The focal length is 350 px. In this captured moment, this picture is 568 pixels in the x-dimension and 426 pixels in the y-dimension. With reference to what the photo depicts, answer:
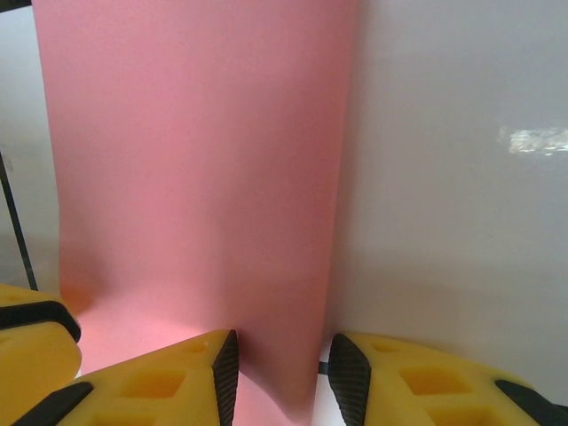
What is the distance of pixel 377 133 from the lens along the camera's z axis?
0.236 ft

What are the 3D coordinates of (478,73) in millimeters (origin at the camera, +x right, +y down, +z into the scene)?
(36, -26, 63)

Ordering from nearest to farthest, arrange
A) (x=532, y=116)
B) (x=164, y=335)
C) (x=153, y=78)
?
(x=532, y=116) < (x=153, y=78) < (x=164, y=335)

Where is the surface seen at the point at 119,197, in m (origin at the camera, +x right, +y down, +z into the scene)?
(-0.047, -0.005, 0.099)

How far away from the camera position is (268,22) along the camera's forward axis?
0.072 meters

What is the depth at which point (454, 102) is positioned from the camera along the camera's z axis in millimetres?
66

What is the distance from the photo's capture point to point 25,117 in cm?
10.4

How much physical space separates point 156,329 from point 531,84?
11.3 centimetres

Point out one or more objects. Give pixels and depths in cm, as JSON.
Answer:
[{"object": "paper", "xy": [195, 160], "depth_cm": 8.7}]

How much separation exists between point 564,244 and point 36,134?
0.137 metres

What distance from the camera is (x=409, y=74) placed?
0.220 ft

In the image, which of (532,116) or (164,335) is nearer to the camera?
(532,116)

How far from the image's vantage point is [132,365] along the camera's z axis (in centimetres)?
7.1

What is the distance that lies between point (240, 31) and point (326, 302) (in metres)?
0.065

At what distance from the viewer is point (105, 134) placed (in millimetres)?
95

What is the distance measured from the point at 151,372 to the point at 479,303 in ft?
0.230

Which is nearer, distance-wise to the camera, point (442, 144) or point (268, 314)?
point (442, 144)

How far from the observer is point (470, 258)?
0.238 feet
